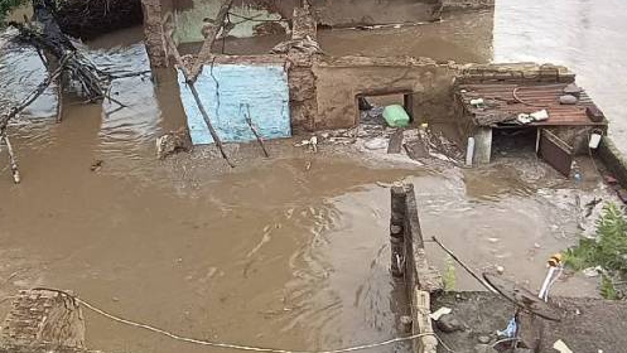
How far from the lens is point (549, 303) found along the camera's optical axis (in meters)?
7.81

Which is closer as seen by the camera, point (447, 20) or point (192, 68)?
point (192, 68)

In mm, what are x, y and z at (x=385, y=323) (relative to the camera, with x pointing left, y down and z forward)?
(-837, 1784, 9277)

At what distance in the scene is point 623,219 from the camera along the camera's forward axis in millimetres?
10323

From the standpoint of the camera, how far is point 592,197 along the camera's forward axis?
11154 millimetres

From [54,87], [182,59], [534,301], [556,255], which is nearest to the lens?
[534,301]

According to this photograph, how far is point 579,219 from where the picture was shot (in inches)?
425

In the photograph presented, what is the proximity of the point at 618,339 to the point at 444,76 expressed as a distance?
6.04 meters

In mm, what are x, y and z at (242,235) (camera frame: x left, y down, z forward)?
(1052, 857, 10752)

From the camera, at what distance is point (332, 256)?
10328 millimetres

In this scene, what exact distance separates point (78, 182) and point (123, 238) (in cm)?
203

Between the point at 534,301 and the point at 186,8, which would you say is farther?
the point at 186,8

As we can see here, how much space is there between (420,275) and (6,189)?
7.49 meters

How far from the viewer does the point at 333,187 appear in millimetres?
11679

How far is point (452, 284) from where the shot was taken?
30.6ft

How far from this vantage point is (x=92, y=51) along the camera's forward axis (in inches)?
670

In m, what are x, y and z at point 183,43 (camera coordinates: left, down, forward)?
(2.98, -3.06, 16.44)

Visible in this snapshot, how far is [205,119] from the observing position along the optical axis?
39.0 ft

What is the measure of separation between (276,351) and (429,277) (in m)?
1.83

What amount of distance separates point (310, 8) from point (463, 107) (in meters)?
5.54

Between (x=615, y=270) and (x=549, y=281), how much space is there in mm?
1631

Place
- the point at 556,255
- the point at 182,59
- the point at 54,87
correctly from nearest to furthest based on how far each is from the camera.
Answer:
the point at 556,255 → the point at 182,59 → the point at 54,87
